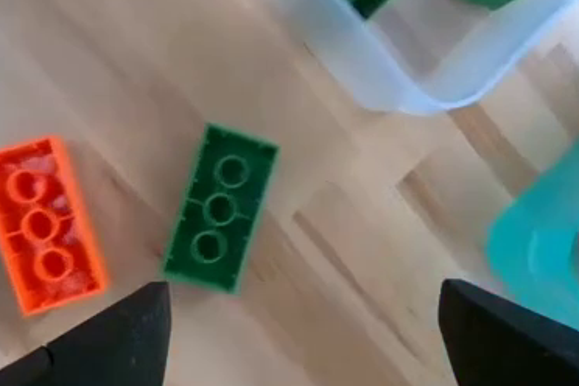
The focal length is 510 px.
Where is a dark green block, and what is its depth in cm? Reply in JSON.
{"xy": [220, 204], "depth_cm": 20.8}
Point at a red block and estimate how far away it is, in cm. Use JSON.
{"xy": [39, 224], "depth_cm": 19.8}
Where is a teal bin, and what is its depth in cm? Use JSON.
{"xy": [565, 246], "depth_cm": 18.9}
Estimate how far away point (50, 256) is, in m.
0.199
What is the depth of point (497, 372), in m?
0.083
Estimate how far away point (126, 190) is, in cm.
22.0
